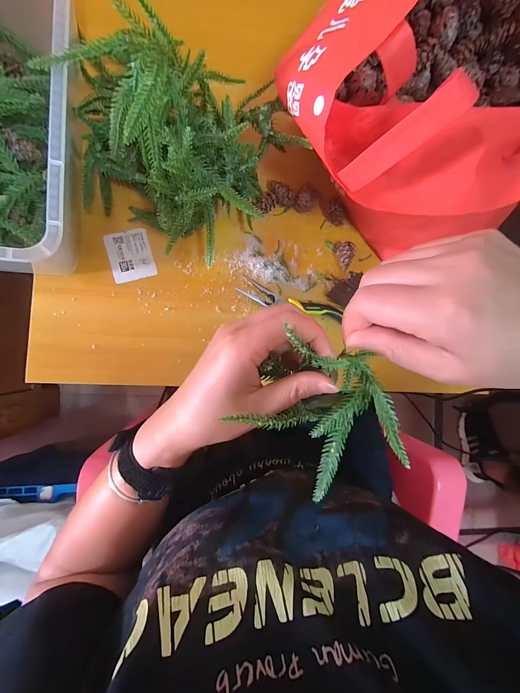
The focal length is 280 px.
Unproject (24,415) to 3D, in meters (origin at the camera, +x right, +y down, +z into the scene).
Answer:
(-0.525, 0.154, 0.636)

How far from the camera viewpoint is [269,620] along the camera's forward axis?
15.8 cm

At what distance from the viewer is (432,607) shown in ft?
0.51

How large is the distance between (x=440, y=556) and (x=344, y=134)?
33.4 centimetres

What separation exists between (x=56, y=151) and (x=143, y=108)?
0.07m

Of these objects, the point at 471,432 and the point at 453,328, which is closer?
the point at 453,328

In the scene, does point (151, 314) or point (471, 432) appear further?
point (471, 432)

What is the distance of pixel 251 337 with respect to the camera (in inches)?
6.31

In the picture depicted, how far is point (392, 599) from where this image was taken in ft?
0.52

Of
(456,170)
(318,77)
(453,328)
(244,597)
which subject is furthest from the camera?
(456,170)

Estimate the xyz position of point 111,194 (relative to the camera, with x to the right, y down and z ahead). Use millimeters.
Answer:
(-174, -178, 333)

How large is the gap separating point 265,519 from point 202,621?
0.07 m

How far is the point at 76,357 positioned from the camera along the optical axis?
0.32 meters

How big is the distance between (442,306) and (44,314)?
1.236ft

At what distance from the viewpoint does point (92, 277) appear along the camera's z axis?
33.2 cm

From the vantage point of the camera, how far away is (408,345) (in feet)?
0.49

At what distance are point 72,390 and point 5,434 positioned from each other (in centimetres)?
23.0

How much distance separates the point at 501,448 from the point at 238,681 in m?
1.04

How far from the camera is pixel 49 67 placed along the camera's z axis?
202mm

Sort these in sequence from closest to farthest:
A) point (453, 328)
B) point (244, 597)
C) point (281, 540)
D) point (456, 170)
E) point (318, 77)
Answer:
point (453, 328), point (244, 597), point (281, 540), point (318, 77), point (456, 170)

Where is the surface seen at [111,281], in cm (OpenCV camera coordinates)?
(-17.5, -7.7, 33.6)

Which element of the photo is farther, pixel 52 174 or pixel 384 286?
pixel 52 174

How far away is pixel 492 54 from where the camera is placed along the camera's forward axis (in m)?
0.32
